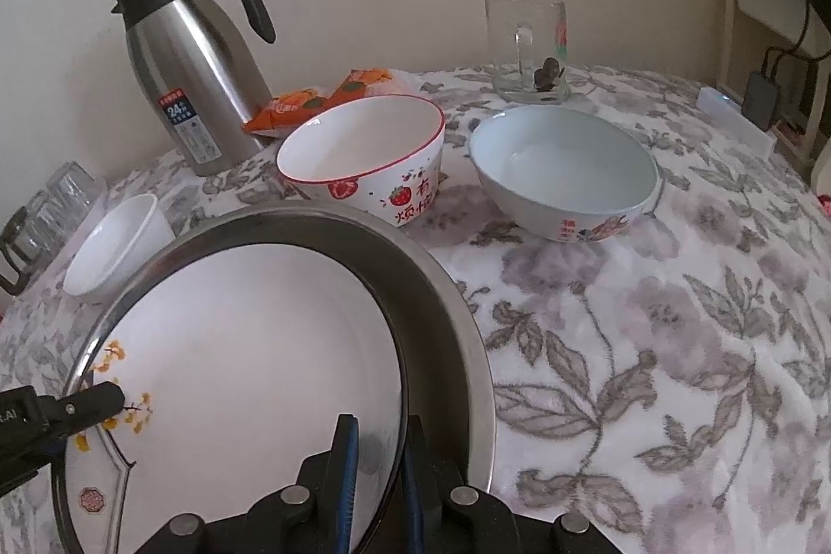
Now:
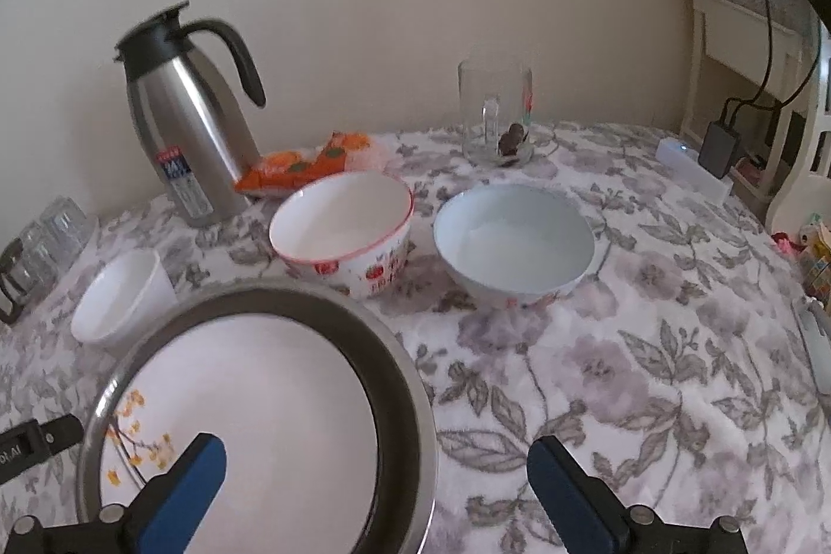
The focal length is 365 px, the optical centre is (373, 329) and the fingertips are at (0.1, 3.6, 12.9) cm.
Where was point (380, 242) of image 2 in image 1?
[408, 158]
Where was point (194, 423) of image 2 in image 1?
[182, 379]
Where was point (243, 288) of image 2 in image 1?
[249, 215]
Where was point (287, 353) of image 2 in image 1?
[297, 288]
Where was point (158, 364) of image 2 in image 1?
[144, 309]
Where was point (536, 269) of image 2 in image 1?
[594, 191]
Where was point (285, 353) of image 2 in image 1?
[296, 288]
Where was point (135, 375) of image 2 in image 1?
[118, 324]
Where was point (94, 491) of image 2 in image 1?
[63, 460]
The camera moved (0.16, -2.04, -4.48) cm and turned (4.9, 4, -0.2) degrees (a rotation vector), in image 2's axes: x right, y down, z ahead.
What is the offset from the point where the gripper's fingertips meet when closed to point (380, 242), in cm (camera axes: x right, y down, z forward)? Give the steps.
Match in image 1: (408, 158)
Lens distortion: too large to triangulate
Depth ≈ 23.2 cm
Right of the camera ≈ 0.5 cm
Down from the camera ≈ -5.7 cm
From the fingertips = (right, down, depth) - fingertips = (0.5, -5.7, 23.2) - (0.1, 3.6, 12.9) = (0.4, -9.3, 10.3) cm
Between the fingers? no
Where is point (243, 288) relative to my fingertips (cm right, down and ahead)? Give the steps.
Match in image 1: (249, 215)
Lens distortion: too large to triangulate
Depth ≈ 23.5 cm
Right of the camera ≈ -8.8 cm
Down from the camera ≈ -2.8 cm
From the fingertips = (right, down, depth) - fingertips = (-8.8, -2.8, 23.5) - (0.1, 3.6, 12.9) = (-8.9, -6.4, 10.6) cm
Between the fingers? no
